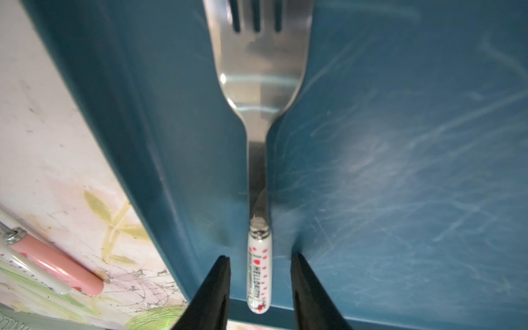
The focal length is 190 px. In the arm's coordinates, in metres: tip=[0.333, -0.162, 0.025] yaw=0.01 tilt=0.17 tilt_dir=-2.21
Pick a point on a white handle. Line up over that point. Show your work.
White handle: at (259, 246)
Where the gripper would land: (261, 266)
Gap right in the picture ~ -0.001 m
Gap up in the picture ~ 0.019 m
Picture right, in the arm's axes = (cos(yaw), sin(yaw)) = (cos(0.01), sin(0.01)) = (1.000, 0.010)
Picture up, in the arm's axes = (-sin(yaw), cos(yaw)) = (-0.010, 1.000)
Move = gap right * picture right + gap up * picture up = -0.001 * (1.000, 0.010) + 0.019 * (-0.010, 1.000) = (-0.001, 0.019) m
Target = tip + move = (0.333, -0.162) + (-0.001, 0.019) = (0.332, -0.143) m
Distance to move = sqrt((-0.001)**2 + 0.019**2) = 0.019 m
Lined up before the move (within 0.02 m)? 0.019 < 0.02, so yes
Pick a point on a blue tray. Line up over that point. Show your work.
Blue tray: at (398, 141)
Where the gripper would land: (261, 266)
Gap right in the picture ~ 0.042 m
Gap up in the picture ~ 0.069 m
Picture right, in the arm's axes = (cos(yaw), sin(yaw)) = (cos(0.01), sin(0.01)) = (1.000, 0.010)
Picture up, in the arm's axes = (-sin(yaw), cos(yaw)) = (-0.010, 1.000)
Move = gap right * picture right + gap up * picture up = 0.042 * (1.000, 0.010) + 0.069 * (-0.010, 1.000) = (0.041, 0.069) m
Target = tip + move = (0.333, -0.162) + (0.041, 0.069) = (0.374, -0.093) m
Distance to move = sqrt(0.041**2 + 0.069**2) = 0.080 m
Lined up before the move (within 0.02 m)? 0.080 >= 0.02, so no
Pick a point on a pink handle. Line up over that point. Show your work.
Pink handle: at (54, 261)
Where the gripper would land: (261, 266)
Gap right in the picture ~ -0.160 m
Gap up in the picture ~ -0.044 m, ignoring height (the point only appears above the landing spot because of the viewpoint)
Picture right, in the arm's axes = (cos(yaw), sin(yaw)) = (cos(0.01), sin(0.01)) = (1.000, 0.010)
Picture up, in the arm's axes = (-sin(yaw), cos(yaw)) = (-0.010, 1.000)
Move = gap right * picture right + gap up * picture up = -0.160 * (1.000, 0.010) + (-0.044) * (-0.010, 1.000) = (-0.160, -0.046) m
Target = tip + move = (0.333, -0.162) + (-0.160, -0.046) = (0.173, -0.208) m
Distance to move = sqrt((-0.160)**2 + (-0.046)**2) = 0.166 m
Lined up before the move (within 0.02 m)? 0.166 >= 0.02, so no
